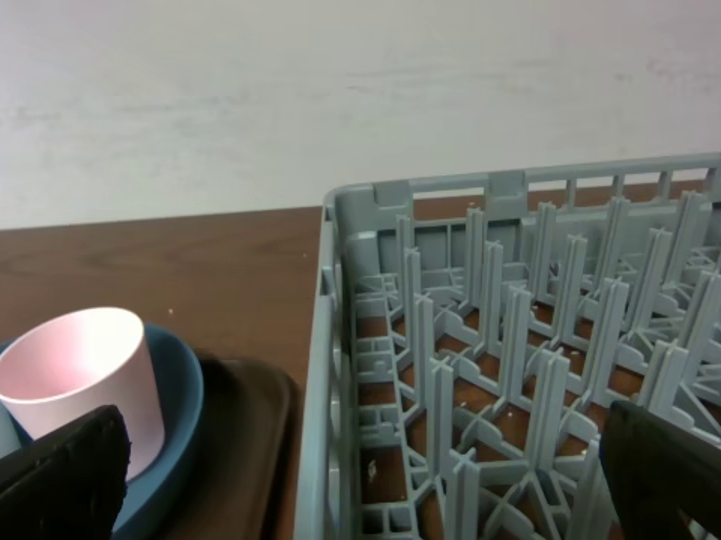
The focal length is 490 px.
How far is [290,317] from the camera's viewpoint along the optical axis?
417mm

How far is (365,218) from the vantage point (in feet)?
1.338

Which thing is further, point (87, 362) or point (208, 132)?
point (208, 132)

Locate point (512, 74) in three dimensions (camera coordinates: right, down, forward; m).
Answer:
(0.168, -0.216, 0.536)

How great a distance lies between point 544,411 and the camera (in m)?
0.247

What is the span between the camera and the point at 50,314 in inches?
17.88

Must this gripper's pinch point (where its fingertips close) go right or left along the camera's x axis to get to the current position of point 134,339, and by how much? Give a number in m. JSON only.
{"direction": "left", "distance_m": 0.121}

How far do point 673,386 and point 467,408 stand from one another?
11.3 cm

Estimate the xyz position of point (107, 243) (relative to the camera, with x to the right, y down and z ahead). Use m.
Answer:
(-0.301, -0.031, 0.572)

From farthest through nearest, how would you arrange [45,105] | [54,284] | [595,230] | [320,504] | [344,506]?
[45,105], [54,284], [595,230], [344,506], [320,504]

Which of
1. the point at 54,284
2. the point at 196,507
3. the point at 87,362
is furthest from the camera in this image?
the point at 54,284

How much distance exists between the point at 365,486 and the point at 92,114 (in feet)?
1.730

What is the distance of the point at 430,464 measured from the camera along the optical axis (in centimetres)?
25.6

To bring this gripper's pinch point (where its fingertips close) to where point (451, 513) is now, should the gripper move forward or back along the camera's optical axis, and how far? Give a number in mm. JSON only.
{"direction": "forward", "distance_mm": 118}

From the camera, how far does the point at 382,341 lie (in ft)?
1.181

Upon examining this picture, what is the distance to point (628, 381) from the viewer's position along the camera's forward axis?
0.321 m

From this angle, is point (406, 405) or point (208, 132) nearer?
point (406, 405)

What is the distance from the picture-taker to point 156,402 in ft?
0.946

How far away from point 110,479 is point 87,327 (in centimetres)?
22.5

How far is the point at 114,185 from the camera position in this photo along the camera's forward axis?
1.977ft

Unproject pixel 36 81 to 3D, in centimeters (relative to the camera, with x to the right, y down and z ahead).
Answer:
(-36.9, -21.5, 54.4)

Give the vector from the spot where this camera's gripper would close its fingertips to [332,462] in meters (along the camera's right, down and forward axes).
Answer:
(-0.009, 0.039, 0.089)

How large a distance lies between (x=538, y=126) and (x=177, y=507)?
0.518 meters

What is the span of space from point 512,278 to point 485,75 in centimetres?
25.4

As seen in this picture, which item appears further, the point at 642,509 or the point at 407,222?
the point at 407,222

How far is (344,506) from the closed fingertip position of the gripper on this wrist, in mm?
120
